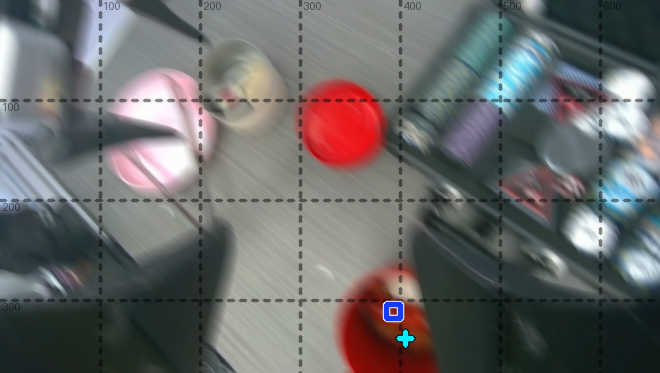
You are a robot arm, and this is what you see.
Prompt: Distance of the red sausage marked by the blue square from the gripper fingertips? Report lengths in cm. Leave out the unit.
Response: 25.5

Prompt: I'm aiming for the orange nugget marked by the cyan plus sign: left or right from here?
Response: right

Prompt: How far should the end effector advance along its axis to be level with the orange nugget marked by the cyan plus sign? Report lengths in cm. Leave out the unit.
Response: 3.3

